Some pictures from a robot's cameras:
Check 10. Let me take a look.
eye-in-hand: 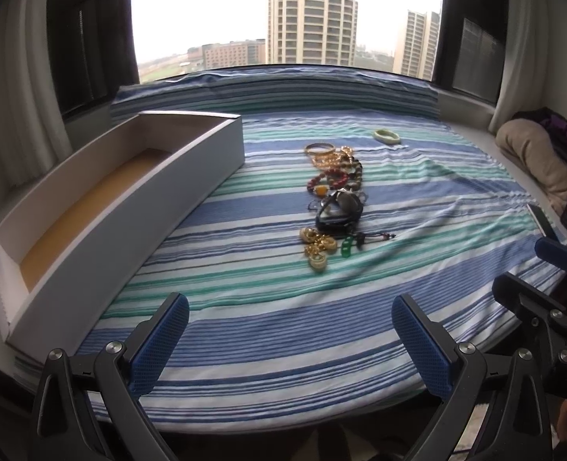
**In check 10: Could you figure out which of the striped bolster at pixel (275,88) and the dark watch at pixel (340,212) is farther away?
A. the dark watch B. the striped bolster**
B

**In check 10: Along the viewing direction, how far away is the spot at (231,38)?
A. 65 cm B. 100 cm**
A

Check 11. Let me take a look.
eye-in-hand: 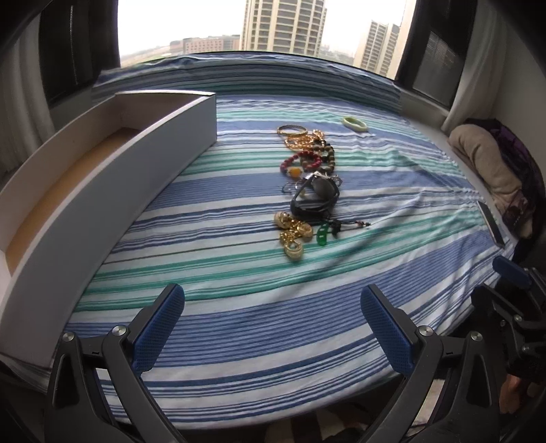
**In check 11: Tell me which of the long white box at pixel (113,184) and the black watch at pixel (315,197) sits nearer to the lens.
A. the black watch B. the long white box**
B

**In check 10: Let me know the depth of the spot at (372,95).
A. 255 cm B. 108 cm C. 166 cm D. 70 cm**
D

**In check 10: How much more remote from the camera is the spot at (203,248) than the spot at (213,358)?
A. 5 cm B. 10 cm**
B

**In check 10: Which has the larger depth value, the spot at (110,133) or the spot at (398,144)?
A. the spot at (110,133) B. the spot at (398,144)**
B

